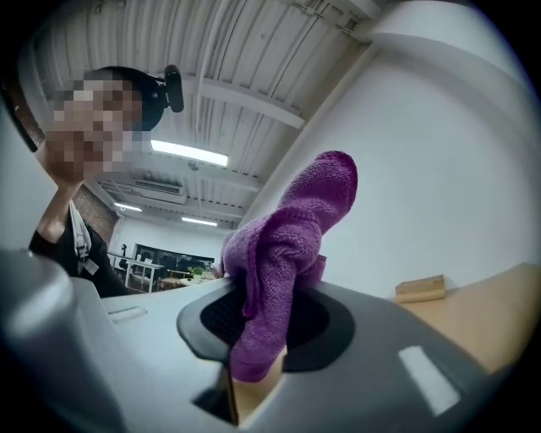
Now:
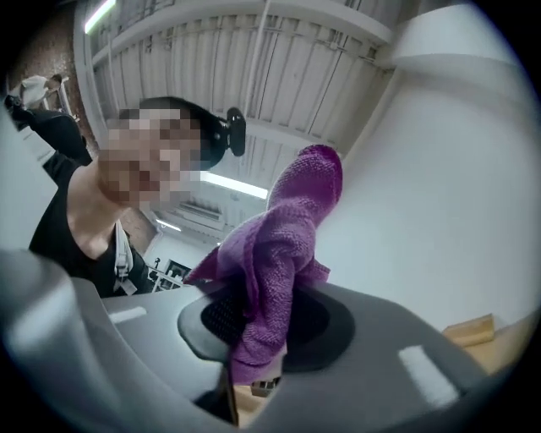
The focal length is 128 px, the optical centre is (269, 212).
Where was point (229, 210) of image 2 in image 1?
[189, 181]
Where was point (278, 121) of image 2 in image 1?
[239, 82]
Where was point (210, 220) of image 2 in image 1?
[170, 194]
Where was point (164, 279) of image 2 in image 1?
[135, 265]
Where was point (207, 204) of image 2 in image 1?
[165, 177]
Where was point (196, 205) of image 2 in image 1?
[154, 180]
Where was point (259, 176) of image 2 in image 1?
[218, 142]
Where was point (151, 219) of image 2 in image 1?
[109, 203]
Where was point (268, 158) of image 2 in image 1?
[228, 122]
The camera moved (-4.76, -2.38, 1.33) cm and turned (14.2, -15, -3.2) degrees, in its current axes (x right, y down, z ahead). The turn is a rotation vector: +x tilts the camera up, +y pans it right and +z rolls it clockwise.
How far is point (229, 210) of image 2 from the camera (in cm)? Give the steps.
In image 1: (189, 181)
Lens distortion: too large to triangulate
Depth by eye ≈ 325.8 cm
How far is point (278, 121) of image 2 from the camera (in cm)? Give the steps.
In image 1: (239, 82)
Lens distortion: too large to triangulate
Depth by eye ≈ 146.4 cm
